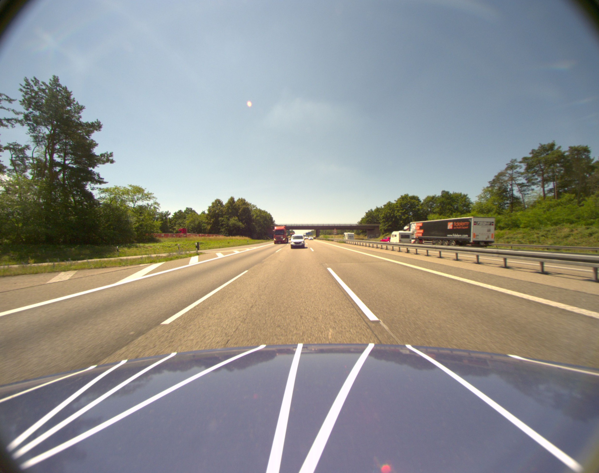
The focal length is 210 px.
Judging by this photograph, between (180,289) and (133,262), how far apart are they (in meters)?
11.4

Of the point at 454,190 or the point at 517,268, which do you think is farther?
the point at 454,190

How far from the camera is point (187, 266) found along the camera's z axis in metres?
12.5

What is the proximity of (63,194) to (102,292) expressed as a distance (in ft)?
81.1

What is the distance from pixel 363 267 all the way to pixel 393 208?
77.5m

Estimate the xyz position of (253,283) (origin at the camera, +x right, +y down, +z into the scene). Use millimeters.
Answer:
(-1689, 1594, 7503)

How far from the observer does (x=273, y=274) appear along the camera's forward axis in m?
9.27

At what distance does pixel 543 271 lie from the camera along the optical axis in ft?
28.1

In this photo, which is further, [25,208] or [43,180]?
[43,180]

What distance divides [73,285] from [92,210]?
87.3 feet

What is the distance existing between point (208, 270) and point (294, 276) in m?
5.07

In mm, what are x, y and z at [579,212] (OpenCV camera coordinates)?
(41519, -3980, 31378)

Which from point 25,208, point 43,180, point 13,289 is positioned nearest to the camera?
point 13,289

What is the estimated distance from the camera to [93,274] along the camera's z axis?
10.3m

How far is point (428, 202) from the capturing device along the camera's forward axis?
77.9 meters

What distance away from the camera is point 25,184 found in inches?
785

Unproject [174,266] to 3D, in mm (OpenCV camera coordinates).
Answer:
(-7546, 1654, 12575)

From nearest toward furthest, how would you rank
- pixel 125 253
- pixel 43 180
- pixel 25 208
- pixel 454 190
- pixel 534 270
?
pixel 534 270 → pixel 25 208 → pixel 125 253 → pixel 43 180 → pixel 454 190

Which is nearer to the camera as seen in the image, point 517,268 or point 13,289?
point 13,289

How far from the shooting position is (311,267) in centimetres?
1088

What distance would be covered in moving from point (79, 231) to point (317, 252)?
2766cm

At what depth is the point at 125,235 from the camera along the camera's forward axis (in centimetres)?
2848

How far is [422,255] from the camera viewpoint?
1480 cm
